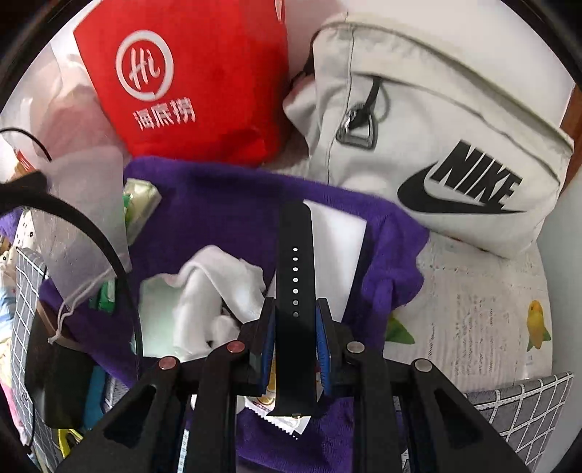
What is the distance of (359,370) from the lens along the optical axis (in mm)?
68

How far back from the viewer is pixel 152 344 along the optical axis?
0.130 meters

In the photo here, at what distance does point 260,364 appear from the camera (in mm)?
72

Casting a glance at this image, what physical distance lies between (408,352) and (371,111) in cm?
18.9

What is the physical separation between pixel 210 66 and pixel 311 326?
20.8 cm

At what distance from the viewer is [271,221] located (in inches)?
7.83

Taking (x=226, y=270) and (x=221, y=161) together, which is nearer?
(x=226, y=270)

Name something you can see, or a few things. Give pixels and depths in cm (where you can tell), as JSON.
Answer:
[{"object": "crumpled white cloth", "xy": [215, 287], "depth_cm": 11.9}, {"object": "grey checked bedcover", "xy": [527, 400]}, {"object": "pouch", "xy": [90, 188]}, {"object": "fruit-print wrapper", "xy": [276, 418]}, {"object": "black watch strap", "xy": [295, 262], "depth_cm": 12.0}, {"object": "beige Nike bag", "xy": [437, 146], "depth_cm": 13.0}]

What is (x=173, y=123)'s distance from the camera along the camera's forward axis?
0.616 feet

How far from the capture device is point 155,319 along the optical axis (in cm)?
13.7

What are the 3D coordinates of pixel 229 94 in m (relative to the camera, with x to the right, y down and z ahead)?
(-0.058, -0.134, 0.157)

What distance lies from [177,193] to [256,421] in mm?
233

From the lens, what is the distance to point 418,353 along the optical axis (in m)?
0.144

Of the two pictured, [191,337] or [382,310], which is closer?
[191,337]

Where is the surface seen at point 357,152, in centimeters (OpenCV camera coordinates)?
(4.9, -7.5, 16.2)

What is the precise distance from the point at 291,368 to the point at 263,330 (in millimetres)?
26

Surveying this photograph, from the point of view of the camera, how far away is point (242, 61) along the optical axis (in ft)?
0.426

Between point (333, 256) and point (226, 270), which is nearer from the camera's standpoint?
point (226, 270)
